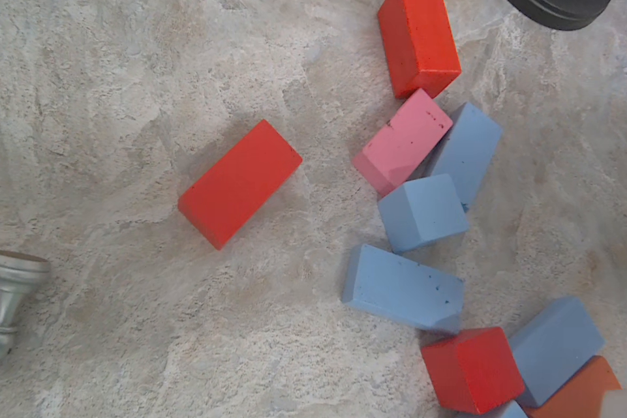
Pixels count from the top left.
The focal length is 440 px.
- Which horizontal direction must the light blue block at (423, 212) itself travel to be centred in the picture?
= left
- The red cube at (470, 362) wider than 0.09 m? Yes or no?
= No.
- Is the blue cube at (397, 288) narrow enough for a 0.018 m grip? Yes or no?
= No.
